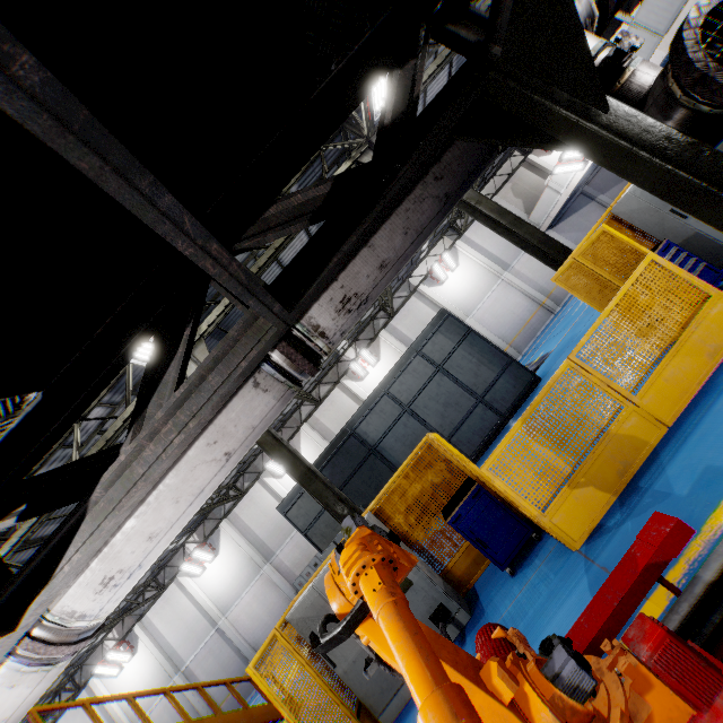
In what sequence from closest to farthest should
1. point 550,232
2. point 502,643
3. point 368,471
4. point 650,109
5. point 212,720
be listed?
point 650,109, point 502,643, point 212,720, point 368,471, point 550,232

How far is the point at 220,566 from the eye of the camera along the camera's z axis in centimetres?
2269

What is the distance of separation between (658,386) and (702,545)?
2335 mm

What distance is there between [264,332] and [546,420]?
4.40 meters

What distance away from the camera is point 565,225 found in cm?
2419

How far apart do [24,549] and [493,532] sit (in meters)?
13.3

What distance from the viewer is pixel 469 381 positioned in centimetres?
1359

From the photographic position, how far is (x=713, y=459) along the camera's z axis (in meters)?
3.72

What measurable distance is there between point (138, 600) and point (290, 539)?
10612 mm

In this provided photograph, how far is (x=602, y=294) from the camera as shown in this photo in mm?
6629

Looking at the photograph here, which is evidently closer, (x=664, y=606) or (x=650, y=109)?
(x=650, y=109)

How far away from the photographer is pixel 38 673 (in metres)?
1.94

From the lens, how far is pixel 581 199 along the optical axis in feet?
80.0

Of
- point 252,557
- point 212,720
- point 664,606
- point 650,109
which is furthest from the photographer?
point 252,557

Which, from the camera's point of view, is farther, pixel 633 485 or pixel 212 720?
pixel 212 720

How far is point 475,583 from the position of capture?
21.0 ft

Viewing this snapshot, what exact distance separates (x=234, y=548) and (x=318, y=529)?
12829 mm

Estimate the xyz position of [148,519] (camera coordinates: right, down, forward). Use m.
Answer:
(-1.15, 0.85, 1.96)

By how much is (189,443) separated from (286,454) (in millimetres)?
6507

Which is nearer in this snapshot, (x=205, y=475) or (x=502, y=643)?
(x=205, y=475)

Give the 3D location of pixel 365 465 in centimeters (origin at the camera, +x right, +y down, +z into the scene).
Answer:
(15, 389, 1346)

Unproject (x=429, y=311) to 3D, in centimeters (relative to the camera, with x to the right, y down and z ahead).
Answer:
(457, -336, 2419)

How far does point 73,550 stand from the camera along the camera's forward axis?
181 centimetres
